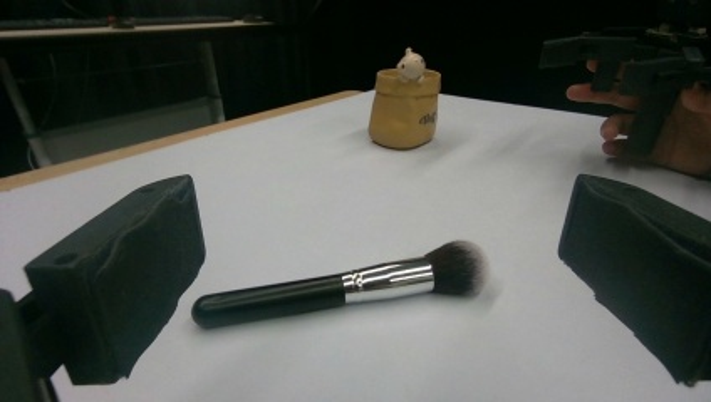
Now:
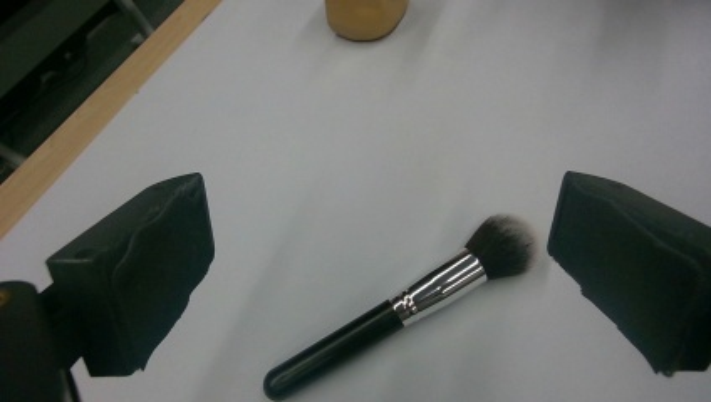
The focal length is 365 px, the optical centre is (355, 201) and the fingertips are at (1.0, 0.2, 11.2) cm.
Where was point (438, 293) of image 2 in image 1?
[386, 281]
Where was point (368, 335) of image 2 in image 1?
[309, 292]
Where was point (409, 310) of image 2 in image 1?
[355, 285]
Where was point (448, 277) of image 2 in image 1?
[400, 270]
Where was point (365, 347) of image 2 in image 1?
[302, 303]
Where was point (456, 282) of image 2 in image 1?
[406, 277]
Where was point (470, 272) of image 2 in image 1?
[421, 273]
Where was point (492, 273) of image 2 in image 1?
[439, 283]
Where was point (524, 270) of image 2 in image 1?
[470, 294]
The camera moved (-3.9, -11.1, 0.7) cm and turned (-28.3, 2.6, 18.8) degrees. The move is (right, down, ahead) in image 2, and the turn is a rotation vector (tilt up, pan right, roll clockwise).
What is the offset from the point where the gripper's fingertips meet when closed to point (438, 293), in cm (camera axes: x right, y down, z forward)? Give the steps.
Match in image 1: (386, 281)
Lens distortion: small
Corrected for the turn = (386, 281) rotated by (28.3, -2.6, -18.8) degrees = (364, 88)
Disparity in y = 88 − 293 = -205 px
Pixels from centre = 88 − 201 = -113 px
Depth = (focal length × move down − pixels from centre × move ahead) / disparity = (365 × (-11.1) − (-113) × 0.7) / (-205) = (-4051.5 − (-79.1)) / (-205) = -3972.4 / (-205) = 19.4 cm
Right of the camera = (x − centre x) × depth / focal length = (438 − 355) × 19.4 / 365 = 4.4 cm
Down from the camera = (y − centre y) × depth / focal length = (293 − 201) × 19.4 / 365 = 4.9 cm
From the fingertips = (right, down, depth) − fingertips = (4.4, 4.9, 19.4) − (1.0, 0.2, 11.2) = (3.4, 4.7, 8.2) cm
Would closing now pinch that exact spot? no
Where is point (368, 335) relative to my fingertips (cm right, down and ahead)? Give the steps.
Match in image 1: (309, 292)
Lens distortion: small
Corrected for the turn = (309, 292) rotated by (28.3, -2.6, -18.8) degrees = (294, 124)
Disparity in y = 124 − 335 = -211 px
Pixels from centre = 124 − 201 = -77 px
Depth = (focal length × move down − pixels from centre × move ahead) / disparity = (365 × (-11.1) − (-77) × 0.7) / (-211) = (-4051.5 − (-53.9)) / (-211) = -3997.6 / (-211) = 18.9 cm
Right of the camera = (x − centre x) × depth / focal length = (368 − 355) × 18.9 / 365 = 0.7 cm
Down from the camera = (y − centre y) × depth / focal length = (335 − 201) × 18.9 / 365 = 6.9 cm
From the fingertips = (right, down, depth) − fingertips = (0.7, 6.9, 18.9) − (1.0, 0.2, 11.2) = (-0.3, 6.7, 7.7) cm
Would closing now pinch that exact spot? no
